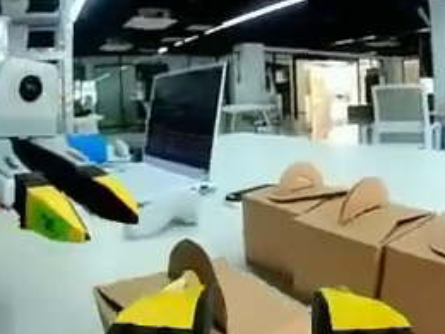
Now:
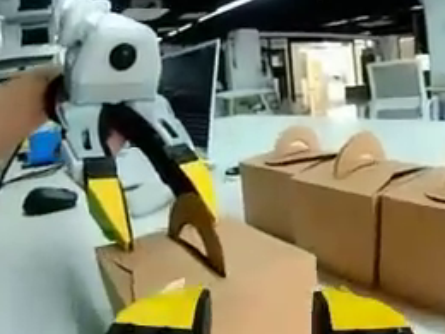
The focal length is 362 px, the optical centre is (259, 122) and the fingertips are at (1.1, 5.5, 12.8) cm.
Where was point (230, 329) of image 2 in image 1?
out of view
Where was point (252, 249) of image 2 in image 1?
[252, 303]
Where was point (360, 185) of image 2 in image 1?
[364, 233]
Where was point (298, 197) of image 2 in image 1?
[300, 240]
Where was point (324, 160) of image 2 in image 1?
[328, 198]
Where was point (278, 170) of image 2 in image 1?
[281, 208]
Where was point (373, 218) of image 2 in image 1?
[376, 270]
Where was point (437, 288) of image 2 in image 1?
out of view
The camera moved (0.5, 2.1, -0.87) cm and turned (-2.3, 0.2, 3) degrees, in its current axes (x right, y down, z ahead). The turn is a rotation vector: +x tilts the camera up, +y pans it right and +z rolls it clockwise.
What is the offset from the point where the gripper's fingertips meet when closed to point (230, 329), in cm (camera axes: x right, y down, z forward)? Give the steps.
Same point in image 1: out of view, so can't triangulate
Depth by eye: about 14.5 cm
Right of the camera: about -1.3 cm
Down from the camera: about 9.4 cm
From the fingertips = (right, down, depth) - fingertips = (-1.3, 9.4, 14.5) - (1.1, 5.5, 12.8) = (-2.4, 3.9, 1.7) cm
If I closed now, would that point be between the fingertips? no
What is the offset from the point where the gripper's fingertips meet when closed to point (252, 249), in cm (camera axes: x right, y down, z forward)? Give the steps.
Same point in image 1: (252, 303)
Lens distortion: too large to triangulate
Depth by eye: about 18.6 cm
Right of the camera: about -0.4 cm
Down from the camera: about 6.8 cm
From the fingertips = (right, down, depth) - fingertips = (-0.4, 6.8, 18.6) - (1.1, 5.5, 12.8) = (-1.5, 1.3, 5.8) cm
If I closed now, would that point be between the fingertips? no
